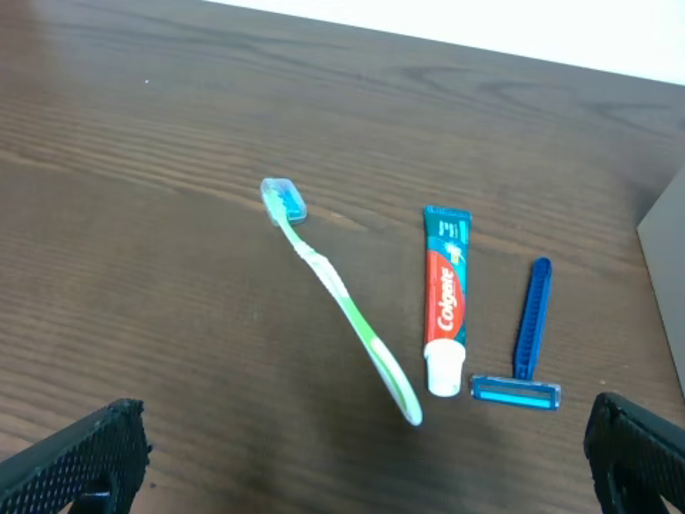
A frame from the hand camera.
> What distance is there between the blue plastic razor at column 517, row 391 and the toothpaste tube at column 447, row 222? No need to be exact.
12 cm
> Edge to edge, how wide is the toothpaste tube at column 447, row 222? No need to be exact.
2 cm
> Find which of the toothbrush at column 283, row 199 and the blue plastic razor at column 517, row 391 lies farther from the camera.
the toothbrush
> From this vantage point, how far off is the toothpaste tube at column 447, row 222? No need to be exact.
32 cm
